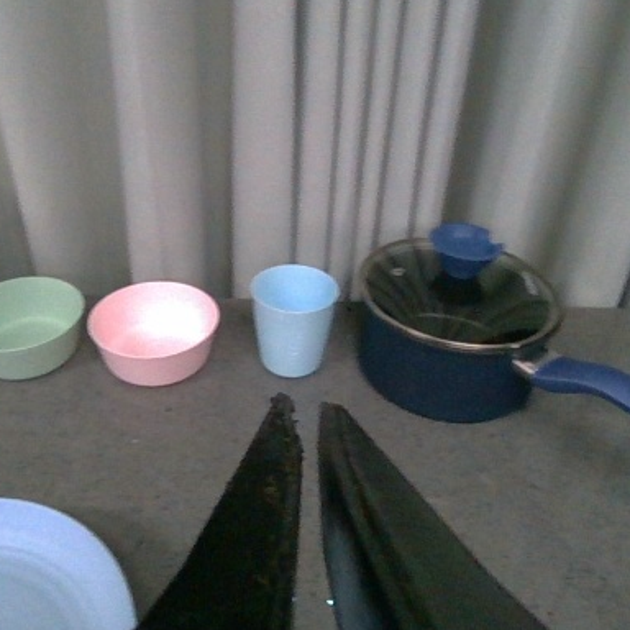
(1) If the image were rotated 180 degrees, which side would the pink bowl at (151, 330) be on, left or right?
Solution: right
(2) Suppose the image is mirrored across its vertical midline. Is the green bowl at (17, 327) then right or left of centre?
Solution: right
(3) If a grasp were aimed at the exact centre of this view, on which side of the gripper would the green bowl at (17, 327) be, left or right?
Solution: left
